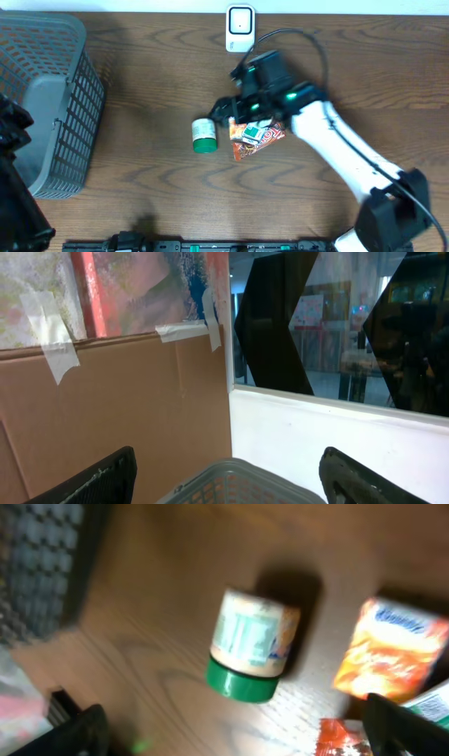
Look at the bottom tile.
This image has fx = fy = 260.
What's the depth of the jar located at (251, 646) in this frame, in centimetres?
19.6
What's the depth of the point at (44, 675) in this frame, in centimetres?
53.2
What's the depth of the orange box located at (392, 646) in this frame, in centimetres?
17.2
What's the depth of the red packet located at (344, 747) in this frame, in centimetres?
19.1
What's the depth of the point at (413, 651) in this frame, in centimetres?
16.6
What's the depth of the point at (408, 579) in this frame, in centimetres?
18.9
